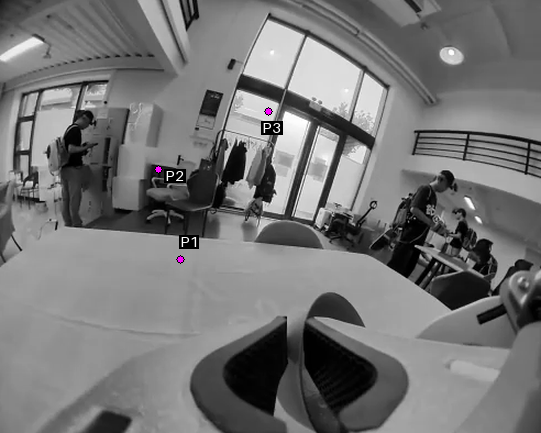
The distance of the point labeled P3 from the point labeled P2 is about two hundred forty centimetres.
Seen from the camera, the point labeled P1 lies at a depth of thirty-six centimetres.
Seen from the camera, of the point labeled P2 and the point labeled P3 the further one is the point labeled P3.
